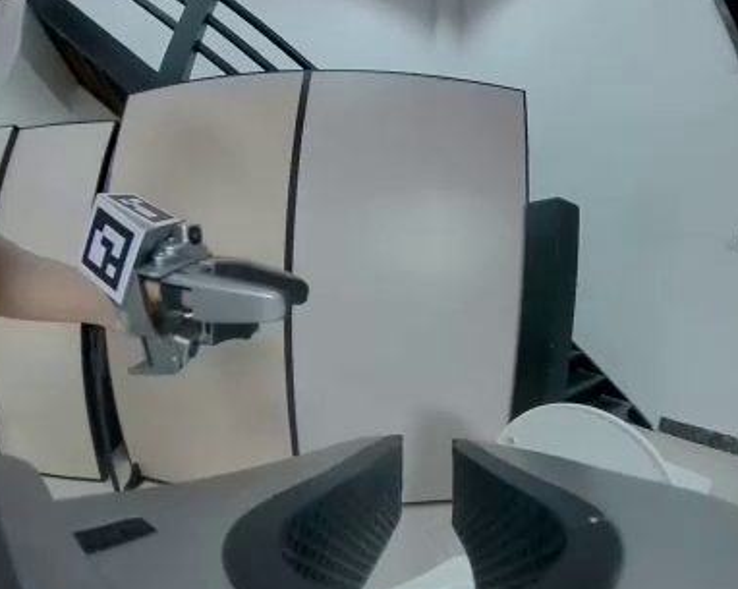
shallower of the surface at (x=592, y=360) and the surface at (x=313, y=385) = surface at (x=313, y=385)
the surface at (x=451, y=29) or the surface at (x=225, y=420) nearer camera = surface at (x=225, y=420)
range to the surface at (x=288, y=82) (centimeters) = 101.1
the surface at (x=225, y=420)–the surface at (x=288, y=82) distance (centimeters) = 136.0
the surface at (x=313, y=385) ↔ the surface at (x=592, y=360) distance (centimeters) = 208.3
